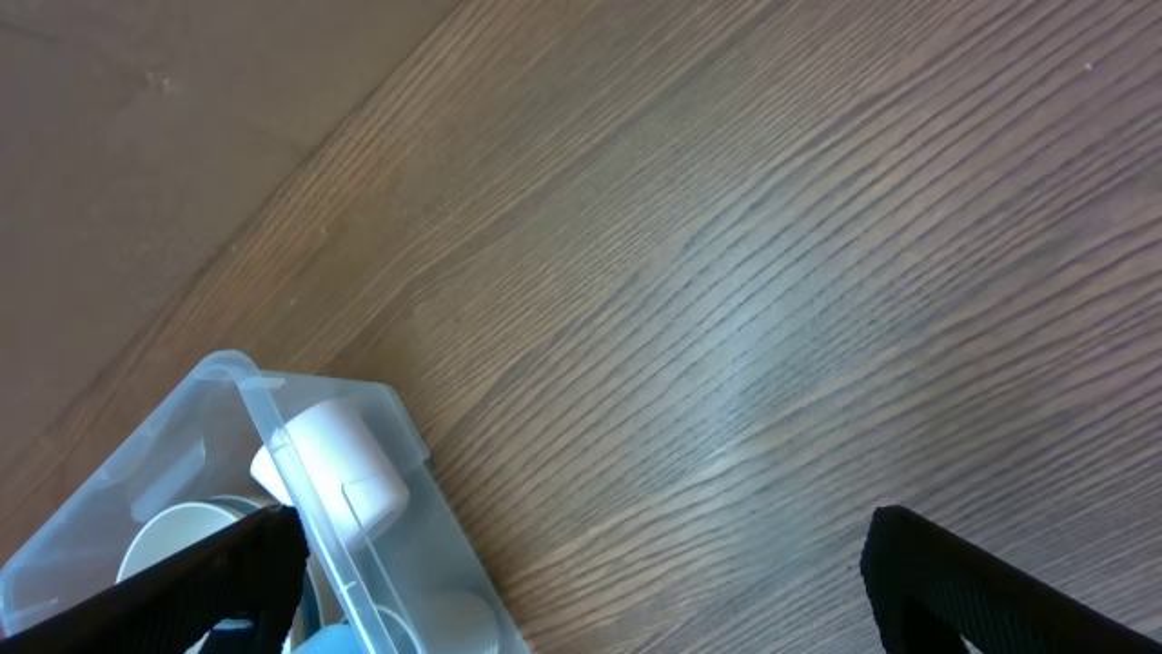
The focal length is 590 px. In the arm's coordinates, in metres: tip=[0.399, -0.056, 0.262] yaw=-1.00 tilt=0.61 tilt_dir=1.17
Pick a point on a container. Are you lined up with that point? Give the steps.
Container: pixel (178, 462)
Going straight down, the gripper lands at: (746, 412)
Offset right in the picture ≈ -0.352 m
Offset up in the picture ≈ -0.038 m
Picture right, in the arm's axes = (cos(yaw), sin(yaw)) = (cos(-1.00), sin(-1.00)) = (0.540, -0.841)
Picture up, in the arm's axes = (-sin(yaw), cos(yaw)) = (0.841, 0.540)
Move = offset right × picture right + offset up × picture up = -0.352 × (0.540, -0.841) + (-0.038) × (0.841, 0.540) = (-0.222, 0.276) m
New position = tip + move = (0.399, -0.056) + (-0.222, 0.276) = (0.177, 0.220) m
Length of the move = √((-0.222)² + 0.276²) = 0.354 m
Lined up (within 0.02 m)? 0.354 ≥ 0.02, so no
